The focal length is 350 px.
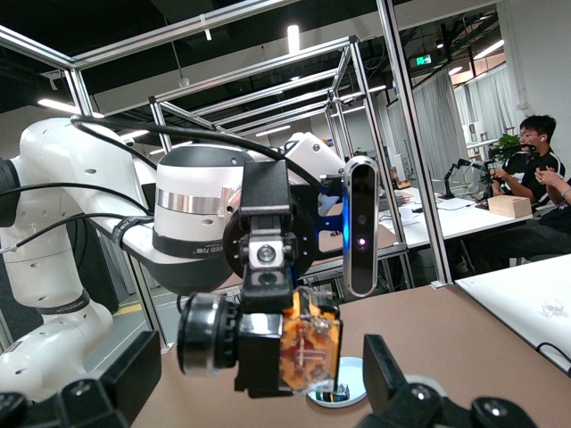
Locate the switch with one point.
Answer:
(340,393)

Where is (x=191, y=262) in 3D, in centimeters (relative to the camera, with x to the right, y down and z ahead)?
(-9.4, 4.6, 33.7)

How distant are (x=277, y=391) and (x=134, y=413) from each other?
3.09 inches

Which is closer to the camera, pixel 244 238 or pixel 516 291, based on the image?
pixel 244 238

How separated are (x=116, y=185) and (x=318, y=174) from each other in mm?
289

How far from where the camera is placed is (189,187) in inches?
12.20

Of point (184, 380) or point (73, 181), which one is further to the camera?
point (184, 380)

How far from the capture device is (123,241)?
1.299ft

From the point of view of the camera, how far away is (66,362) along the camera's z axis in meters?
0.663

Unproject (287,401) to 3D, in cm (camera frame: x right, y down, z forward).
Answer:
(0.0, 47.7, 87.8)

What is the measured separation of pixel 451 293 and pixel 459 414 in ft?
4.168

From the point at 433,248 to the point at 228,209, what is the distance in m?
1.191

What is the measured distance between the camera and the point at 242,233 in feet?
0.855

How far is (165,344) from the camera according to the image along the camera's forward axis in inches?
55.53

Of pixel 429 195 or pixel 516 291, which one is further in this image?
pixel 429 195

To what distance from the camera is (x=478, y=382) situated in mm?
773

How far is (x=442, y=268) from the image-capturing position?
4.345ft

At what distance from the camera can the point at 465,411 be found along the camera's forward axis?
102 mm
